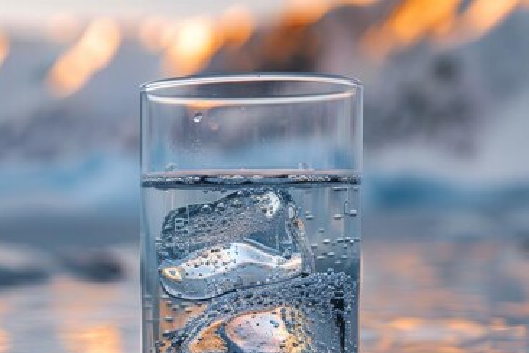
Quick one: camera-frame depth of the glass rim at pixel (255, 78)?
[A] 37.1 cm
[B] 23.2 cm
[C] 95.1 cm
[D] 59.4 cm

[D]

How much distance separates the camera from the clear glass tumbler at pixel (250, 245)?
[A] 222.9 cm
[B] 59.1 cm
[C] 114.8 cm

[B]

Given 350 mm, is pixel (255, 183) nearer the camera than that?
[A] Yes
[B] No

[B]

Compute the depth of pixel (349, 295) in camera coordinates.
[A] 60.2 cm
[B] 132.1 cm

[A]

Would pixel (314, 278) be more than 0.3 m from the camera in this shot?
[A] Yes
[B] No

[A]

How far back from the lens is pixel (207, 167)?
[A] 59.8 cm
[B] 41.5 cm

[A]

